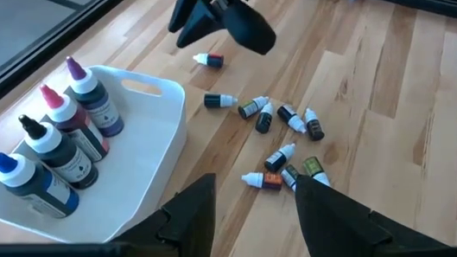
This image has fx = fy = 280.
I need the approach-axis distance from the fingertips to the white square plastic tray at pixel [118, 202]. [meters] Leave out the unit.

0.188

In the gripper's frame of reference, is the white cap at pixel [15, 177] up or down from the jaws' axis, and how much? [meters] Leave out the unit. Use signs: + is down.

0.059

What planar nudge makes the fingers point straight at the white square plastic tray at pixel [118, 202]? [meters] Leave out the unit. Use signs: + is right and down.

-0.149, 0.126

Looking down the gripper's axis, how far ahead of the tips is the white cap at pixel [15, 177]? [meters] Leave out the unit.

0.121

